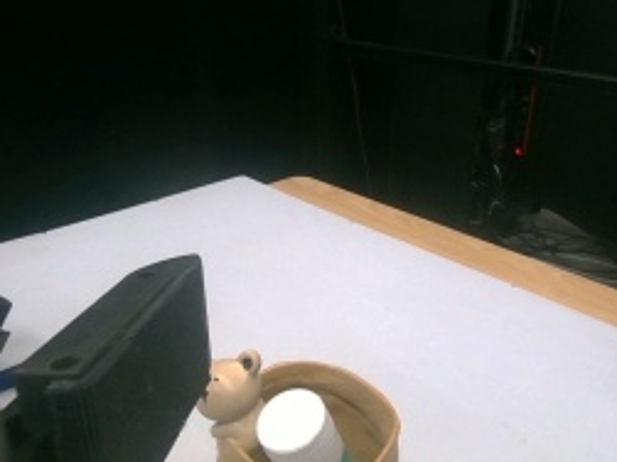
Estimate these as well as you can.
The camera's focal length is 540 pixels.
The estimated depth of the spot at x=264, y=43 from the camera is 1.48 m.
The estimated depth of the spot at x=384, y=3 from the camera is 1.40 m.
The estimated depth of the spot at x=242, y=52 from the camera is 1.45 m.
